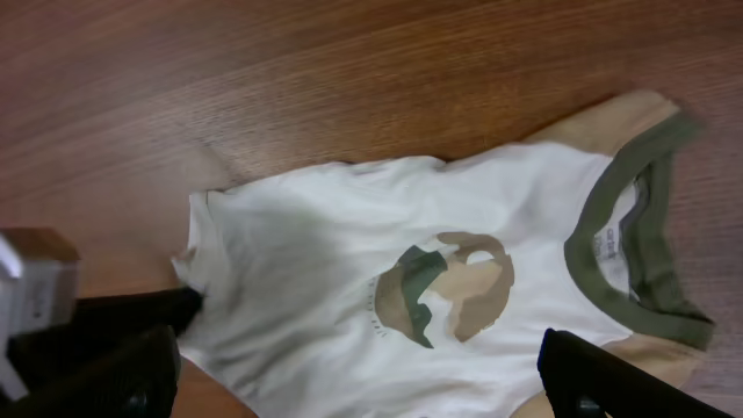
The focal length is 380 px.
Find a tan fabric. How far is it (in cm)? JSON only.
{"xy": [597, 131], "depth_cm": 21.3}
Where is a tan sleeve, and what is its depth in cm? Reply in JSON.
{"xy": [666, 359], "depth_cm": 22.2}
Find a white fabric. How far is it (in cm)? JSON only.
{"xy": [300, 236], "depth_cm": 26.9}
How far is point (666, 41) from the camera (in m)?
0.198
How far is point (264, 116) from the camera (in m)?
0.261
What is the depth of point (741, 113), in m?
0.195
